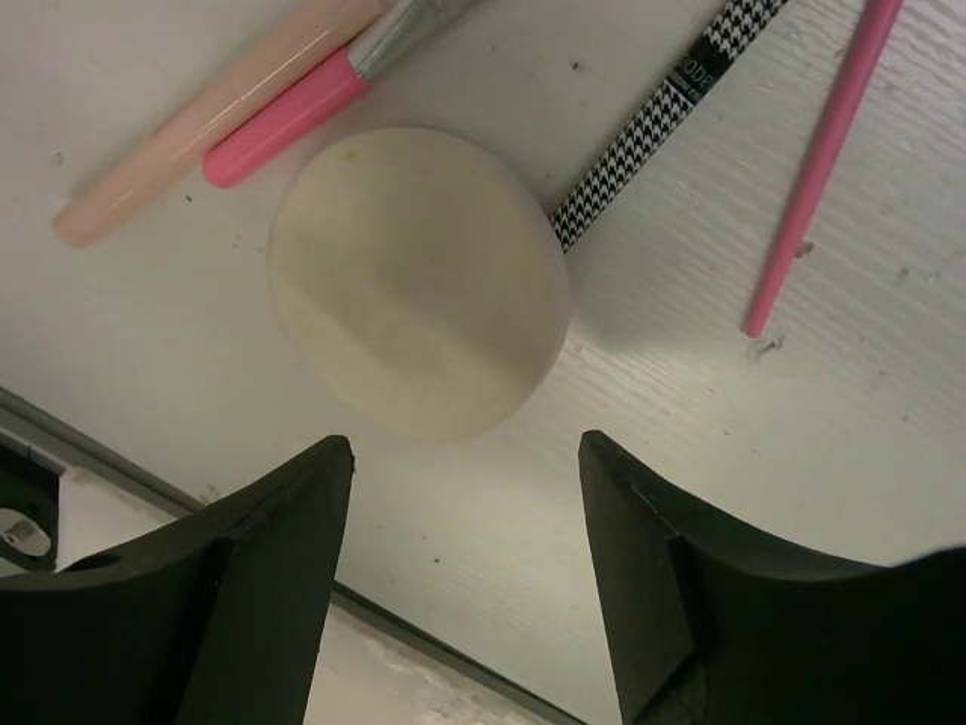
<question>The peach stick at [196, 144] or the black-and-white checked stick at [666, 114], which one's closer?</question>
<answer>the black-and-white checked stick</answer>
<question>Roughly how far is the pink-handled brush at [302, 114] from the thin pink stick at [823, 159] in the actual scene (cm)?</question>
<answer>12.7 centimetres</answer>
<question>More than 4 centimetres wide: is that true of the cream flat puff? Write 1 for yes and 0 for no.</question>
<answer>1</answer>
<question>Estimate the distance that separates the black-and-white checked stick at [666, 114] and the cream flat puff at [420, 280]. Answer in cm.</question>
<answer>7.2 centimetres</answer>
